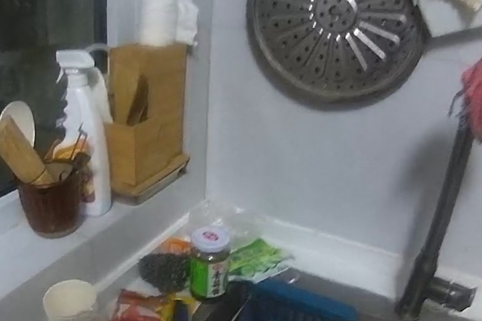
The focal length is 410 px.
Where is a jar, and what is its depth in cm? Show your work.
Position in the image: (209, 260)
Edge pixels: (208, 300), (211, 227)
Size in pixels = √((211 - 208)² + (300 - 227)²) = 73 px
Physical size ≈ 11.7 cm
Depth = focal length · physical size / size in pixels = 410 · 11.7 / 73 = 65.7 cm
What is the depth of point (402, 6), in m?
0.523
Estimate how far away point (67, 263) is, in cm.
55.0
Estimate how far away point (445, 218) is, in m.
0.532
